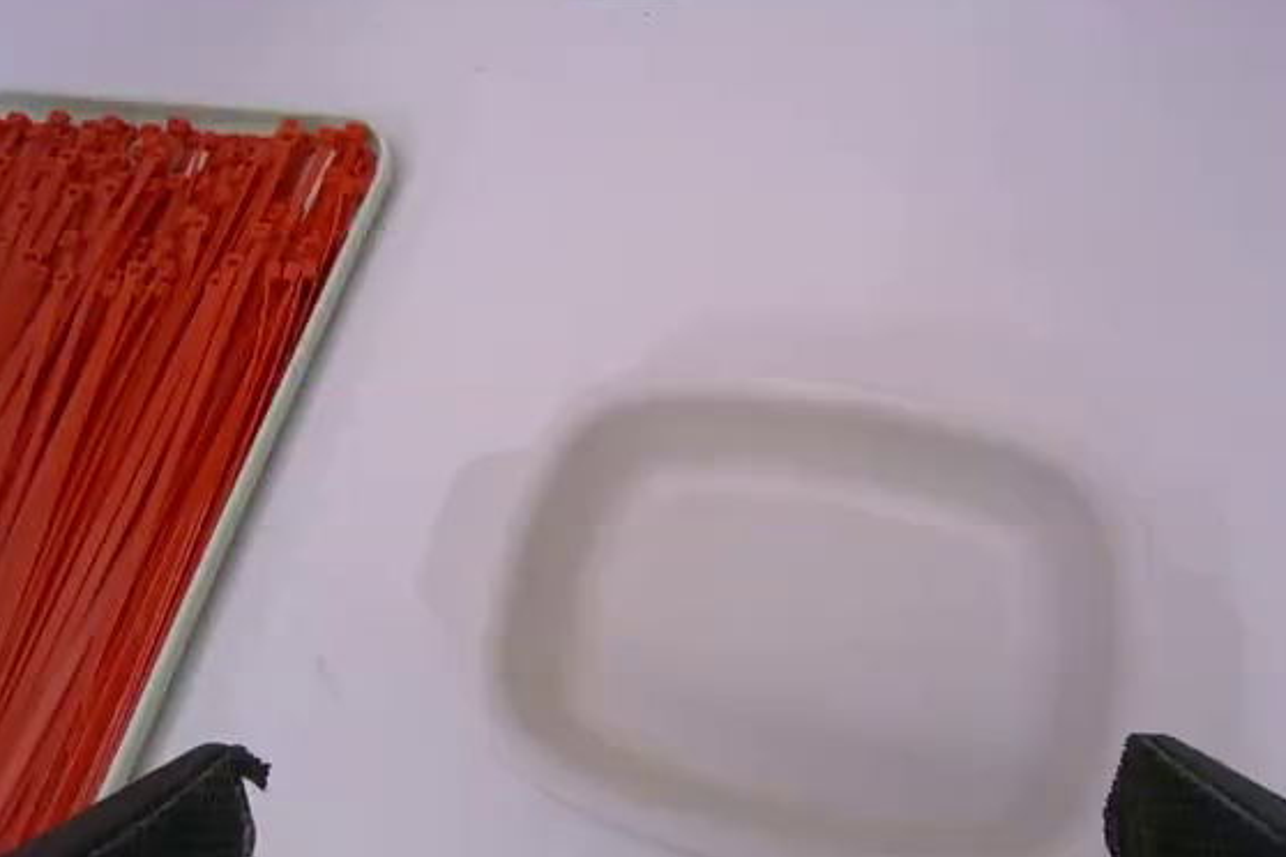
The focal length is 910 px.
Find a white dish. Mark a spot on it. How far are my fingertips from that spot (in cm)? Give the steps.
Where the fingertips would meet: at (687, 793), depth ~ 9.5 cm
White dish: at (812, 630), depth ~ 30.1 cm
Forward = object depth - fingertip depth = 30.1 - 9.5 = 20.6 cm
Right of the fingertips ~ 4.3 cm
Down from the fingertips ~ 2.1 cm
Straight-line distance = sqrt(forward**2 + right**2 + down**2) = sqrt(20.6**2 + 4.3**2 + 2.1**2) = 21.1 cm
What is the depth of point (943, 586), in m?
0.300
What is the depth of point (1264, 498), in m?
0.299
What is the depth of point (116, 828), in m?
0.074
